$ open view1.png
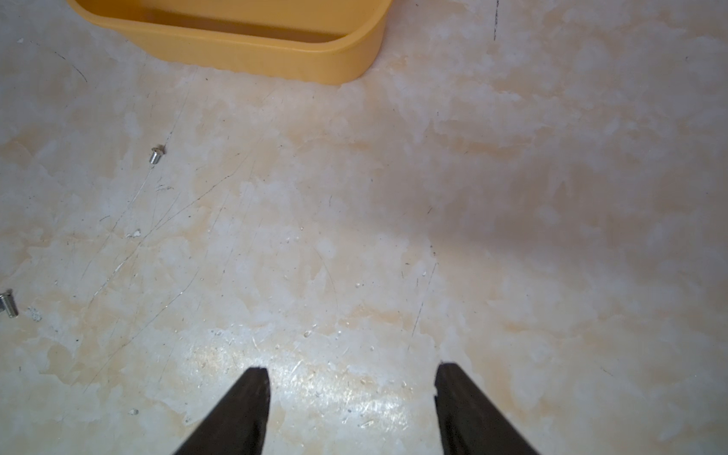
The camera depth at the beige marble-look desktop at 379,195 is 241 mm.
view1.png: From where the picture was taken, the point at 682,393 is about 225 mm away.
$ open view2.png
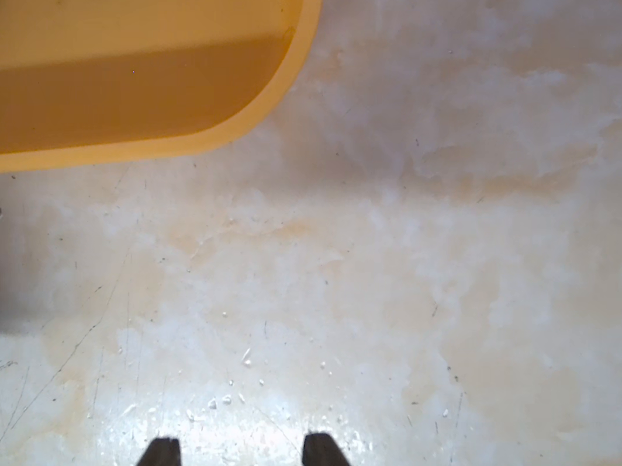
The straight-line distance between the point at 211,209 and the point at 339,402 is 112 mm.
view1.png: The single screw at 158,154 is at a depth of 248 mm.
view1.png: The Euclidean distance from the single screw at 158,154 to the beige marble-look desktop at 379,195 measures 201 mm.
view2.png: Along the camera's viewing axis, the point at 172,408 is 199 mm out.
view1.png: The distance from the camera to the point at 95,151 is 253 mm.
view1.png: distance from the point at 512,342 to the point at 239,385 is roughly 213 mm
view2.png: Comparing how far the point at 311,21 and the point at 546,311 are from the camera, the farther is the point at 546,311.
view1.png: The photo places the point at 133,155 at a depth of 251 mm.
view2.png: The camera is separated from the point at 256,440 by 203 mm.
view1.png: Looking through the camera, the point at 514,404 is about 227 mm away.
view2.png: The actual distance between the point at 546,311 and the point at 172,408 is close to 189 mm.
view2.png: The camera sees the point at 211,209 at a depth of 194 mm.
